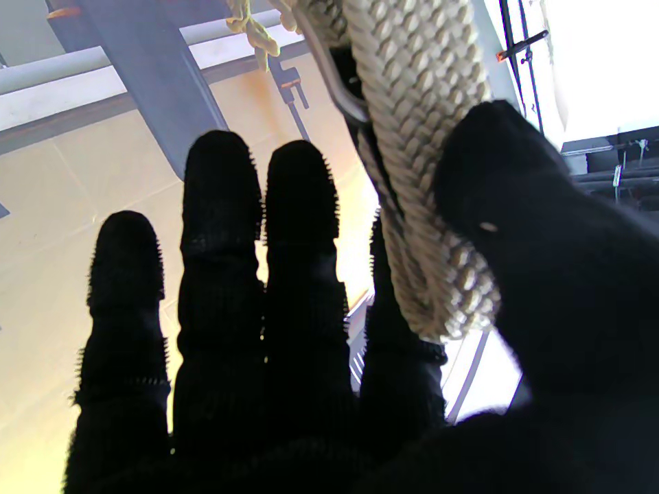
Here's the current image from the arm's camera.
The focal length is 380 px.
Prompt: How far does the spot at 479,321 lie from the point of view of this shot? Roughly is fine. Answer in a sentence.
Response: I'd say 99 millimetres.

Prompt: What is the depth value of the spot at 592,46? Roughly is fine. Tell me briefly.
Response: Somewhere near 3503 millimetres.

Prompt: is the camera less than 200 millimetres away from the spot at 191,89
Write 1 for yes and 0 for no.
Response: 0

Prompt: Which is the more distant of the spot at 149,84 and the spot at 9,328? Answer in a sentence.
Response: The spot at 149,84, it's more distant.

Prompt: I need to know which is nearer the camera, the spot at 622,182 or the spot at 26,178. Tell me briefly.
Response: Looks like the spot at 26,178.

Prompt: how far apart the spot at 479,321 and the spot at 26,178
Roughly is fine. Answer in a sentence.
Response: I'd say 339 millimetres.

